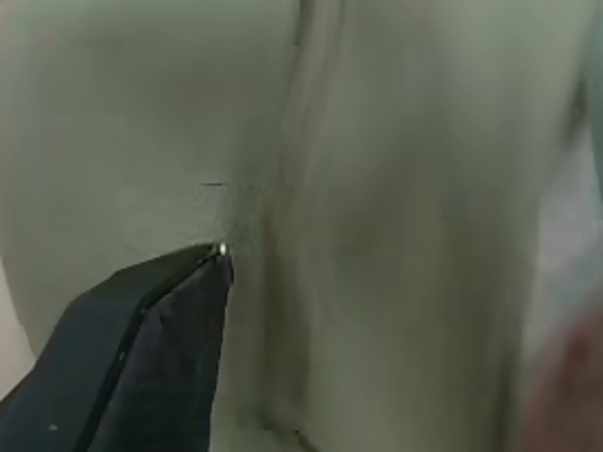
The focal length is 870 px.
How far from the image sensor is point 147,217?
11.8cm

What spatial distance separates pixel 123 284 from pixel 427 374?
0.040m

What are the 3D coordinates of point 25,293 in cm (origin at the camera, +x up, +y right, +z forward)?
(-0.9, -3.8, 12.5)

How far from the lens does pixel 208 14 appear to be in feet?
0.353

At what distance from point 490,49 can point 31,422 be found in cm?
6.1

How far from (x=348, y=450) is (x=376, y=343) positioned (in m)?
0.017

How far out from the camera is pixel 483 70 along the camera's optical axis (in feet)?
0.314

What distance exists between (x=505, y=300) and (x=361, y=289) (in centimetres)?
2.1

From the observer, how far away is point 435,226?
0.335 ft

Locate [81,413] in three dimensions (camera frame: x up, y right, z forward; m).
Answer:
(-0.014, -0.016, 0.068)

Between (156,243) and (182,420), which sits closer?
(182,420)

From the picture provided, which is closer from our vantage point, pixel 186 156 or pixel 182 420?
pixel 182 420

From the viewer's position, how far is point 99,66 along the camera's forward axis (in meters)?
0.114

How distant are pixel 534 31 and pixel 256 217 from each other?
1.68 inches

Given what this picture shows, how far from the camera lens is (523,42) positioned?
95mm

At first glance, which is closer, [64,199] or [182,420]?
[182,420]

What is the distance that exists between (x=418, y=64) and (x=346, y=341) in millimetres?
38

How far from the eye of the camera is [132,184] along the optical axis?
117mm

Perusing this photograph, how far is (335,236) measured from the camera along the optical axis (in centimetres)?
11.1

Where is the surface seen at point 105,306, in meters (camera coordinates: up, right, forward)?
(-0.007, -0.018, 0.082)

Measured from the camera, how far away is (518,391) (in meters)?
0.104
